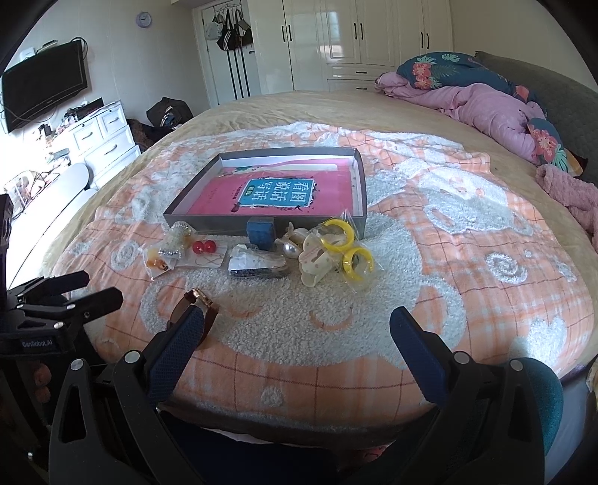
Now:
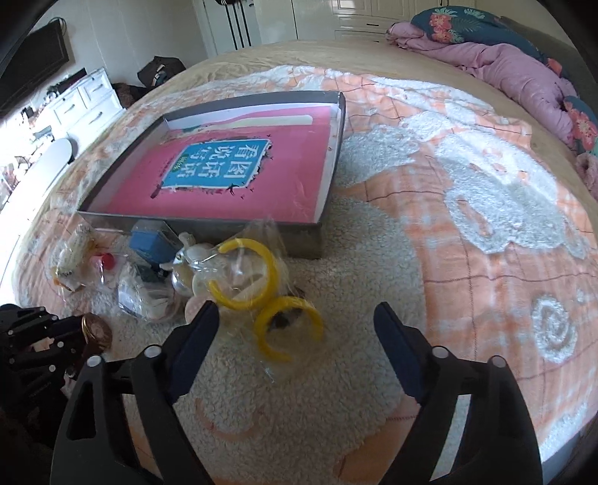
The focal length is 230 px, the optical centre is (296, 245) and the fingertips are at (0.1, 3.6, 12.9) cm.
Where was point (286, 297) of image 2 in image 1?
[357, 246]
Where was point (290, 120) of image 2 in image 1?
[321, 167]
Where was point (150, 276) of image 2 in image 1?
[262, 249]
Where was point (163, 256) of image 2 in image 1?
[272, 237]
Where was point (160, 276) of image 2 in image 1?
[271, 249]
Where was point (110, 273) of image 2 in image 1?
[213, 254]
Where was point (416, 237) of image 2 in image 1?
[410, 226]
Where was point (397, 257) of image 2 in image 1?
[401, 235]
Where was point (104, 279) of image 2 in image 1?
[208, 259]
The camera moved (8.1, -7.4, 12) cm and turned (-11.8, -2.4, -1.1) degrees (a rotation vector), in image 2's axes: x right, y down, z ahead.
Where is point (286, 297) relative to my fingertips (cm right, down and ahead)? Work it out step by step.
In image 1: (357, 246)
Lens distortion: small
Without the rotation = (357, 246) rotated by (11.8, 2.4, 1.1) degrees = (369, 199)
Shift in y = 199 − 297 = -98 px
Pixels from centre = 199 − 245 = -46 px
Depth = (focal length × move down − pixels from centre × move ahead) ÷ shift = (230 × (-7.4) − (-46) × 12) ÷ (-98) = (-1702 − (-552)) ÷ (-98) = -1150 ÷ (-98) = 11.7 cm
Right of the camera = (x − centre x) × depth ÷ focal length = (286 − 296) × 11.7 ÷ 230 = -0.5 cm
Down from the camera = (y − centre y) × depth ÷ focal length = (297 − 245) × 11.7 ÷ 230 = 2.6 cm
From the fingertips = (right, down, depth) − fingertips = (-0.5, 2.6, 11.7) − (0.1, 3.6, 12.9) = (-0.6, -1.0, -1.2) cm
If I closed now, would that point be between the fingertips? maybe
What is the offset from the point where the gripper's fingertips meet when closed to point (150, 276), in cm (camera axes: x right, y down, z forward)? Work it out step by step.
In image 1: (262, 249)
Lens distortion: too large to triangulate
Depth by eye ≈ 14.6 cm
Right of the camera ≈ -11.0 cm
Down from the camera ≈ 2.3 cm
From the fingertips = (right, down, depth) − fingertips = (-11.0, 2.3, 14.6) − (0.1, 3.6, 12.9) = (-11.1, -1.3, 1.7) cm
If I closed now, would that point be between the fingertips? no
